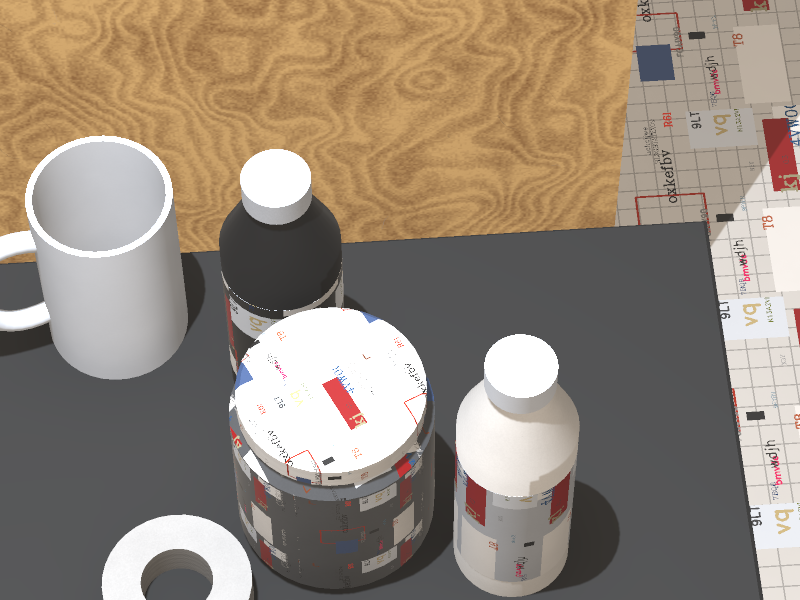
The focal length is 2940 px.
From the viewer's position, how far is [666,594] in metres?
1.311

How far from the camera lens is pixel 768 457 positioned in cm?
212.7

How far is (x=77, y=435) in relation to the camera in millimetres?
1355

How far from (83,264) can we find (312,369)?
0.118 metres

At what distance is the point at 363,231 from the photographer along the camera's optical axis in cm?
191.2

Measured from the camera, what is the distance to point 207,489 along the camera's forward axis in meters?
1.340

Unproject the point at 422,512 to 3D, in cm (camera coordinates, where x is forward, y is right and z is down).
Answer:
(129.4, 1.0, 9.4)

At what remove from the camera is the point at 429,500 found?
1.300 meters

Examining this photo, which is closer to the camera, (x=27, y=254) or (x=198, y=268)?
(x=198, y=268)

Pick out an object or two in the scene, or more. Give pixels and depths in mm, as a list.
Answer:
- bottle [515,471]: 1216 mm

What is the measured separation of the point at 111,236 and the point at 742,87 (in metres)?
1.016

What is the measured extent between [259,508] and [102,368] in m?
0.134

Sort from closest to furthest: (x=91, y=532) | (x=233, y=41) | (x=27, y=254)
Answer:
(x=91, y=532)
(x=233, y=41)
(x=27, y=254)

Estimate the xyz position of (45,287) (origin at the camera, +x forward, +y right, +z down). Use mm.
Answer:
(1332, -161, -6)

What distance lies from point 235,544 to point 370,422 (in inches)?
4.27

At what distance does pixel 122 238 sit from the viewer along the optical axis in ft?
4.536

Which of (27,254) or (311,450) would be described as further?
(27,254)

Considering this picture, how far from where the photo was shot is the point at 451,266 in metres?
1.404
